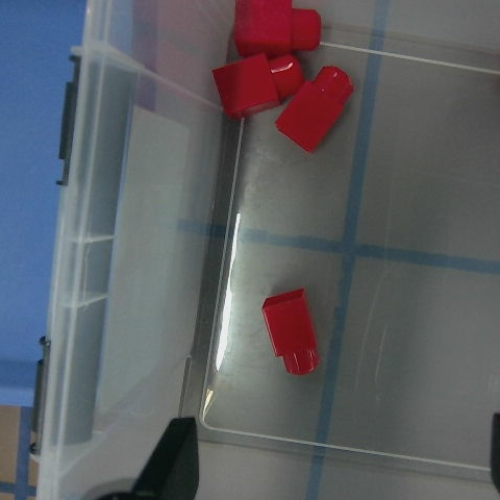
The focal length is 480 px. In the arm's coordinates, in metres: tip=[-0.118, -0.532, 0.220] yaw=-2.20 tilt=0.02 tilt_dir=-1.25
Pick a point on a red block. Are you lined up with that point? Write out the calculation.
Red block: at (285, 311)
Spot straight below the gripper: (319, 299)
Gap right in the picture ~ -0.025 m
Gap up in the picture ~ -0.001 m
Picture right, in the arm's axes = (cos(yaw), sin(yaw)) = (cos(-2.20), sin(-2.20)) = (-0.589, -0.808)
Picture up, in the arm's axes = (-sin(yaw), cos(yaw)) = (0.808, -0.589)
Move = gap right * picture right + gap up * picture up = -0.025 * (-0.589, -0.808) + (-0.001) * (0.808, -0.589) = (0.014, 0.021) m
Target = tip + move = (-0.118, -0.532) + (0.014, 0.021) = (-0.104, -0.511) m
Distance to move = sqrt(0.014**2 + 0.021**2) = 0.025 m
Lined up (within 0.02 m)? 0.025 >= 0.02, so no
